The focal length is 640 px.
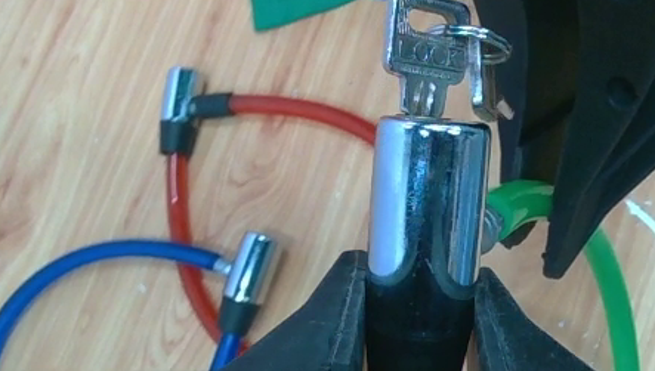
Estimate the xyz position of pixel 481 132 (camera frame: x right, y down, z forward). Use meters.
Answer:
(0.027, -0.009, 0.110)

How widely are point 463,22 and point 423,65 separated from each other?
12 mm

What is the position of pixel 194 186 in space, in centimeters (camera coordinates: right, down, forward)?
(-8.8, 0.1, 45.7)

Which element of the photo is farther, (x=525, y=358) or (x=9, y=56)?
(x=9, y=56)

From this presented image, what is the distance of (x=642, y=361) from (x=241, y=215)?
10.29 inches

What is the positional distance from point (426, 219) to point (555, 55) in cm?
8.0

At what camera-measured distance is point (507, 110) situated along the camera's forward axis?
6.81 inches

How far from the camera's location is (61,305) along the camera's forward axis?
0.47 metres

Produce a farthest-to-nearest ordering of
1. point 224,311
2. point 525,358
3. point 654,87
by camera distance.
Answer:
1. point 224,311
2. point 654,87
3. point 525,358

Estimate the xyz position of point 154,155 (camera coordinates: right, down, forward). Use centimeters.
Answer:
(-12.0, -2.1, 47.9)

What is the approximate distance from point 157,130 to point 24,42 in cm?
17.0

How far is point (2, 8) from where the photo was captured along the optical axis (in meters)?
0.59

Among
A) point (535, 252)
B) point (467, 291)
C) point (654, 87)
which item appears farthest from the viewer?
point (535, 252)

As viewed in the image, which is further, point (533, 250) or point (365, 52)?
point (365, 52)

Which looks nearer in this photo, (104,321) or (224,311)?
(224,311)

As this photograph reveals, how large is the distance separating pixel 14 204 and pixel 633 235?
1.452 feet

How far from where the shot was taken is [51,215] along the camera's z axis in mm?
503

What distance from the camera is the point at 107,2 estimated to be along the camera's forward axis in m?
0.54

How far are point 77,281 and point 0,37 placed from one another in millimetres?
239

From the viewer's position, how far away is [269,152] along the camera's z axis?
0.44 metres

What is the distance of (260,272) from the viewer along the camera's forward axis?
0.39 meters

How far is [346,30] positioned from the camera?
1.448ft

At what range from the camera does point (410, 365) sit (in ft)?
0.37
